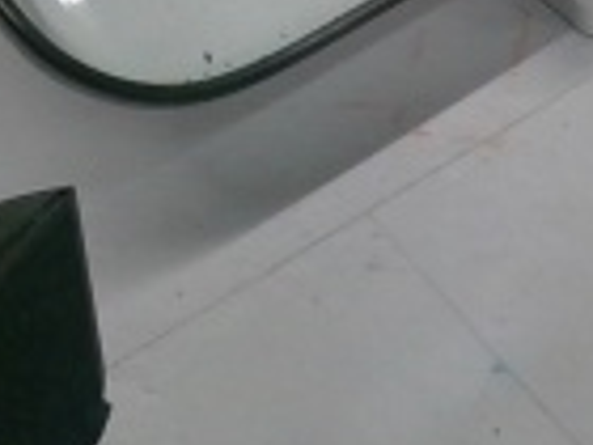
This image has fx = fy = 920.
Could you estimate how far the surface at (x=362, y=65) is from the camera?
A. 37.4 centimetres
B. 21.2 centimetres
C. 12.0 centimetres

B. 21.2 centimetres

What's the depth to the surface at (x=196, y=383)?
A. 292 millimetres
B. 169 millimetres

B. 169 millimetres

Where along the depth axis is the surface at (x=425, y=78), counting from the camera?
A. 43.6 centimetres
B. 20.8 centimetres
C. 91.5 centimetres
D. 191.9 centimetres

B. 20.8 centimetres

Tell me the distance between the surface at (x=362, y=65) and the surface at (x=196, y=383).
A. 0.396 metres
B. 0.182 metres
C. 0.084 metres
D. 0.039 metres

C. 0.084 metres

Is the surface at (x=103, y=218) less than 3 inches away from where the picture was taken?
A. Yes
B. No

B. No

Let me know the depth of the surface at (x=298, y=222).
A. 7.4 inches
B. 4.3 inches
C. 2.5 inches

A. 7.4 inches

